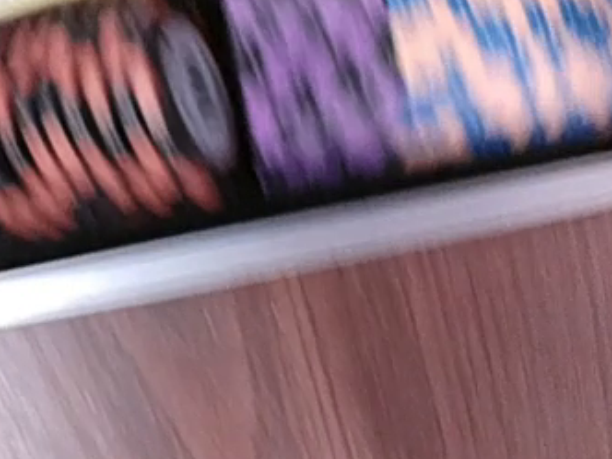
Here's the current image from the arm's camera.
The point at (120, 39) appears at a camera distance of 9.5 cm.
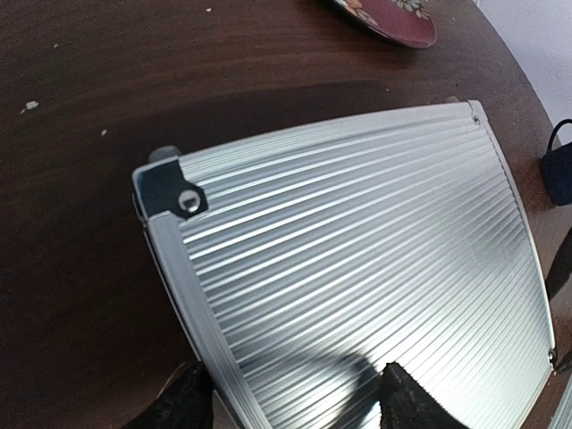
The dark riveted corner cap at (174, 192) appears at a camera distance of 8.1 cm.
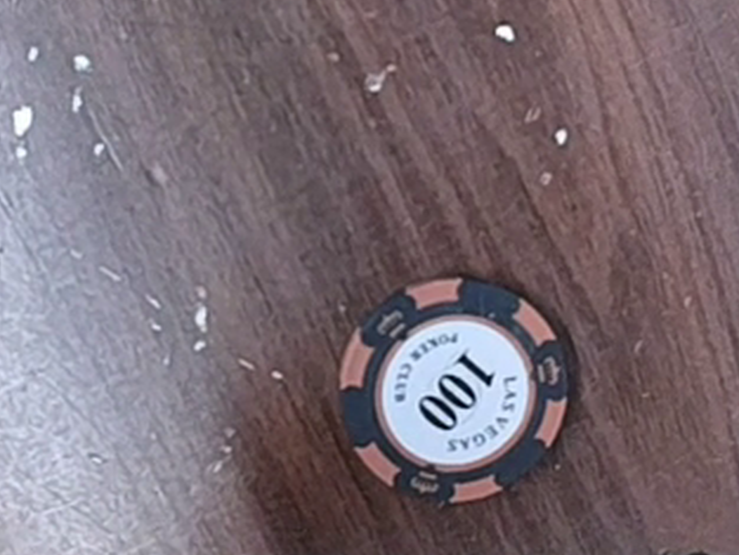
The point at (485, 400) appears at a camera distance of 13.8 cm.
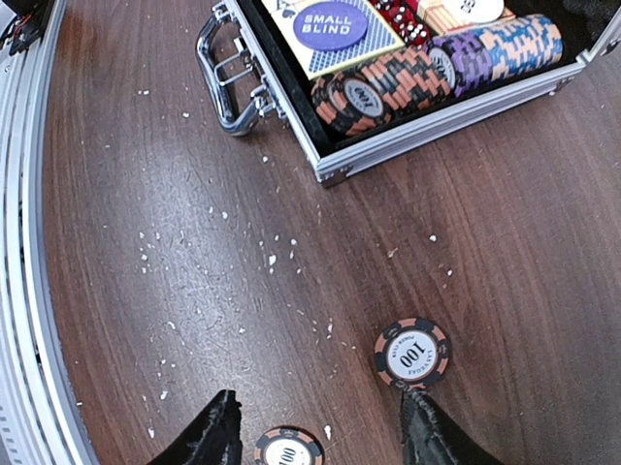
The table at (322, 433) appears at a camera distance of 16.2 cm.
